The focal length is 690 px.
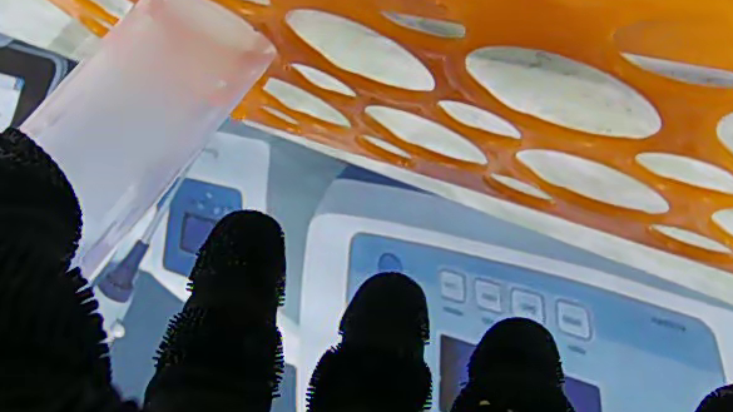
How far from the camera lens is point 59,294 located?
7.5 centimetres

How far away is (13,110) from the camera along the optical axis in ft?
2.642

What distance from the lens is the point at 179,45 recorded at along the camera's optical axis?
127 millimetres

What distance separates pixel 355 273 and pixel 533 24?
22.45 inches

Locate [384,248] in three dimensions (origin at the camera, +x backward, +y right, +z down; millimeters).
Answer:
(-651, 15, 39)

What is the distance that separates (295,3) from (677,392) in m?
0.558

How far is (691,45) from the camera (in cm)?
7.6

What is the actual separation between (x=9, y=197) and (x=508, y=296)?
1.852 ft

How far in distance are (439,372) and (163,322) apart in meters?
0.272

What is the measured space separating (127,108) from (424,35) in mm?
57

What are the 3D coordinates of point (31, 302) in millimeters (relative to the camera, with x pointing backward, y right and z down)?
(-72, -37, 10)

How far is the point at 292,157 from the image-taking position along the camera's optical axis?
707mm

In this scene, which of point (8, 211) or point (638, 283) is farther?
point (638, 283)

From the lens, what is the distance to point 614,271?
61.5 cm

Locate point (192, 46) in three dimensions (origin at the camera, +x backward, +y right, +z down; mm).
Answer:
(-128, -33, -30)

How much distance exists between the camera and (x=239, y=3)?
12.0 cm

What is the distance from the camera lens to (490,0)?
8.3 centimetres

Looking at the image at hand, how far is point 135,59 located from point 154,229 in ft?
2.008

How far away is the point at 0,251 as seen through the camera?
7.5 cm
